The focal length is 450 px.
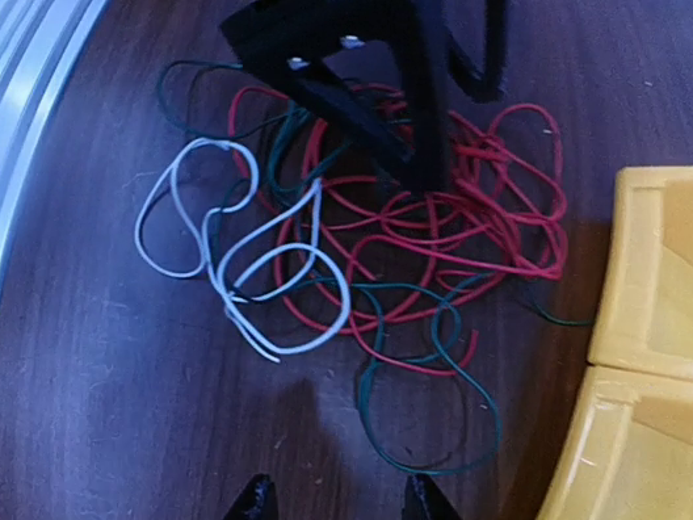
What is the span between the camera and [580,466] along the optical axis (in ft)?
0.560

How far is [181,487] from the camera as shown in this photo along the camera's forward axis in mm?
170

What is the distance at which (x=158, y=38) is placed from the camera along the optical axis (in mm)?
219

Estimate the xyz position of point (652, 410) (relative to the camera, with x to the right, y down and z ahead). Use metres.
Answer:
(0.157, 0.076, 0.182)

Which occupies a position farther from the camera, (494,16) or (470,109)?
(470,109)

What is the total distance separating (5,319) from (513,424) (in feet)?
0.845

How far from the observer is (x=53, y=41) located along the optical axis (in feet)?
0.673

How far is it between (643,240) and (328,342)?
17.5 centimetres

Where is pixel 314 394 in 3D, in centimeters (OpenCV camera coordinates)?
(-1.4, 6.0, 19.2)

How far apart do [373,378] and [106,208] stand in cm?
15.0

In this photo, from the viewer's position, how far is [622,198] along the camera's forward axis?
0.726 ft

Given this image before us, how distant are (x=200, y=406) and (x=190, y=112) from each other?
0.145 m

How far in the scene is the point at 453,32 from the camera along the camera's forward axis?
262 mm

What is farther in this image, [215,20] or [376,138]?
[215,20]

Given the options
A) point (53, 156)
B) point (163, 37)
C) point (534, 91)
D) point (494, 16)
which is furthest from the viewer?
point (534, 91)

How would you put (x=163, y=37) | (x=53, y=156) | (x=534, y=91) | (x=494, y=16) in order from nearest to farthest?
(x=494, y=16) → (x=53, y=156) → (x=163, y=37) → (x=534, y=91)

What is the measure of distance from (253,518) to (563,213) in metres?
0.236

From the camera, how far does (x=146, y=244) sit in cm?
19.2

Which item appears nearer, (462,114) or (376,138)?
(376,138)

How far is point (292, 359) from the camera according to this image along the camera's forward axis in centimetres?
19.3

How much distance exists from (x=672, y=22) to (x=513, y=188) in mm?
354

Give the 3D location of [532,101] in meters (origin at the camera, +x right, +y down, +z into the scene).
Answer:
(0.121, -0.102, 0.259)

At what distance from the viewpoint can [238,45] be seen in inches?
4.86
